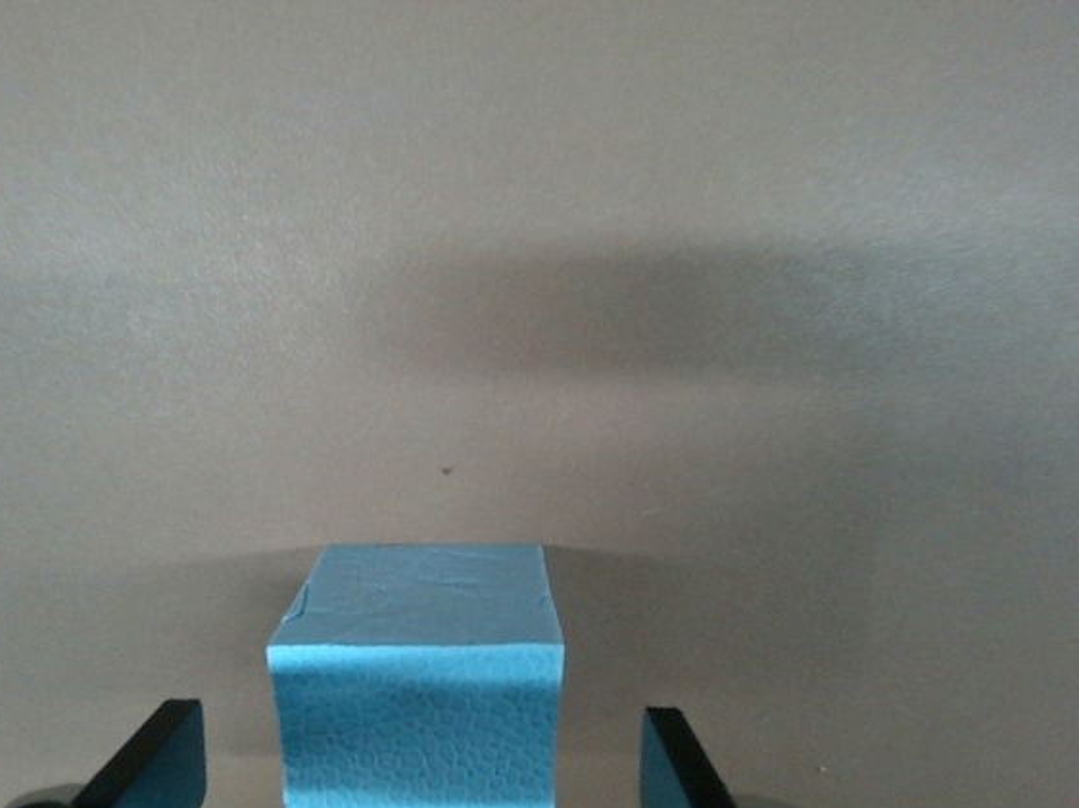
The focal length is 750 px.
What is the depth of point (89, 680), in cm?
20.5
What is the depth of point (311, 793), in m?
0.148
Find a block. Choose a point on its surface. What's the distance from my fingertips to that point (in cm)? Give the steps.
Where the fingertips would meet: at (423, 750), depth ≈ 16.4 cm
Block: at (419, 768), depth ≈ 14.6 cm
Ahead = object depth - fingertip depth = 14.6 - 16.4 = -1.8 cm
Right of the fingertips ≈ 0.0 cm
Down from the fingertips ≈ -0.3 cm
Straight-line distance = sqrt(ahead^2 + right^2 + down^2) = sqrt((-1.8)^2 + 0.0^2 + (-0.3)^2) = 1.8 cm
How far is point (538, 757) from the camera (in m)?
0.146
